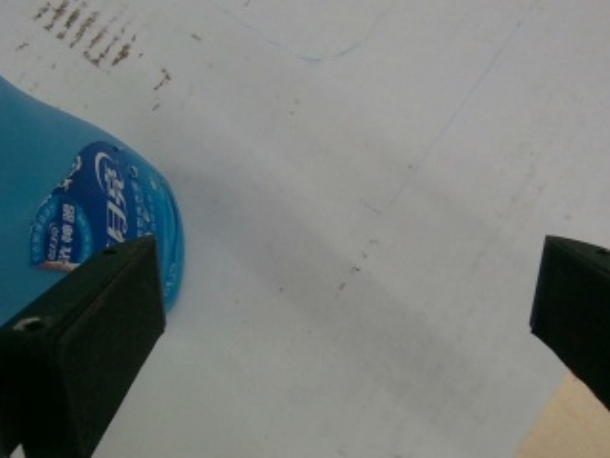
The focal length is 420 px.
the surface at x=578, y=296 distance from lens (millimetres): 82
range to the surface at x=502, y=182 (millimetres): 229
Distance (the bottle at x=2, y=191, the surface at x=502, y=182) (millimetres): 225
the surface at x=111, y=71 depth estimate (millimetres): 258
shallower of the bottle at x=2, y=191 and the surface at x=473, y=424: bottle at x=2, y=191
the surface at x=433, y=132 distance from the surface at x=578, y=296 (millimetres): 171
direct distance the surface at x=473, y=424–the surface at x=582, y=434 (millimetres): 52
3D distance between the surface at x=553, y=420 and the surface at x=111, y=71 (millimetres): 316
